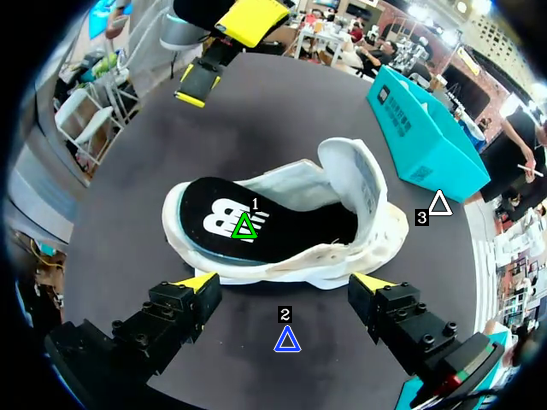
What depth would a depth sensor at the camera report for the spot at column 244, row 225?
13.7 cm.
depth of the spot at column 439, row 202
32.8 cm.
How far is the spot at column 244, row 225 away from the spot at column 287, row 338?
15.0 cm.
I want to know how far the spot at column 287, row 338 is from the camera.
17.5 cm.
